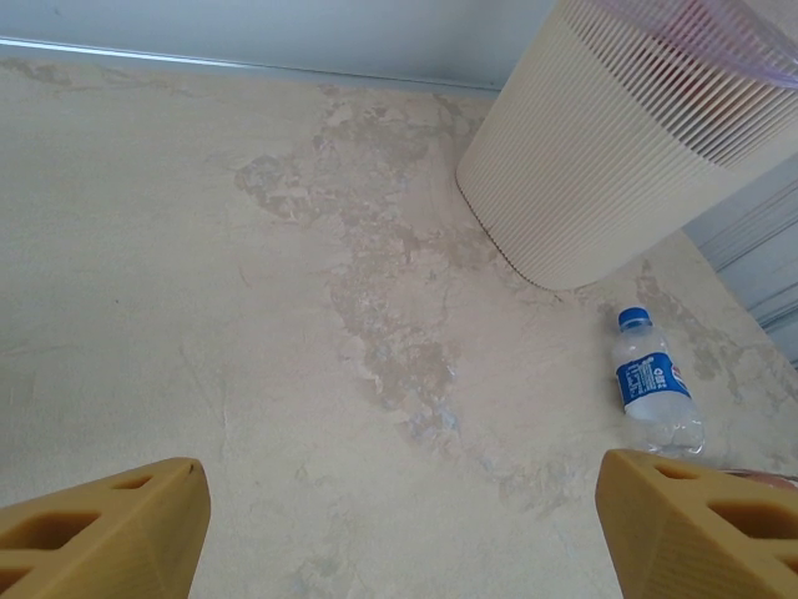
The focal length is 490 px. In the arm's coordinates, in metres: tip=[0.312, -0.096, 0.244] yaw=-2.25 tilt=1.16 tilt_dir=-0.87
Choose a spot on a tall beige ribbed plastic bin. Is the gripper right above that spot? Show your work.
Tall beige ribbed plastic bin: at (641, 109)
Going straight down, the gripper lands at: (225, 597)
Gap right in the image ≈ 0.211 m
Gap up in the image ≈ 0.307 m
Image right, in the arm's axes = (cos(yaw), sin(yaw)) = (cos(-2.25), sin(-2.25)) = (-0.628, -0.778)
Image up, in the arm's axes = (-sin(yaw), cos(yaw)) = (0.778, -0.628)
Move = gap right · image right + gap up · image up = 0.211 · (-0.628, -0.778) + 0.307 · (0.778, -0.628) = (0.106, -0.357) m
New position = tip + move = (0.312, -0.096) + (0.106, -0.357) = (0.418, -0.453) m
Length of the move = √(0.106² + (-0.357)²) = 0.372 m
Lined up (within 0.02 m)? 0.372 ≥ 0.02, so no
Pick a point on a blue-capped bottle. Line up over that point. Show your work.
Blue-capped bottle: at (666, 424)
Going straight down, the gripper lands at: (225, 597)
Gap right in the image ≈ 0.337 m
Gap up in the image ≈ 0.140 m
Image right, in the arm's axes = (cos(yaw), sin(yaw)) = (cos(-2.25), sin(-2.25)) = (-0.628, -0.778)
Image up, in the arm's axes = (-sin(yaw), cos(yaw)) = (0.778, -0.628)
Move = gap right · image right + gap up · image up = 0.337 · (-0.628, -0.778) + 0.140 · (0.778, -0.628) = (-0.103, -0.350) m
New position = tip + move = (0.312, -0.096) + (-0.103, -0.350) = (0.209, -0.446) m
Length of the move = √((-0.103)² + (-0.350)²) = 0.365 m
Already lined up (within 0.02 m)? 0.365 ≥ 0.02, so no
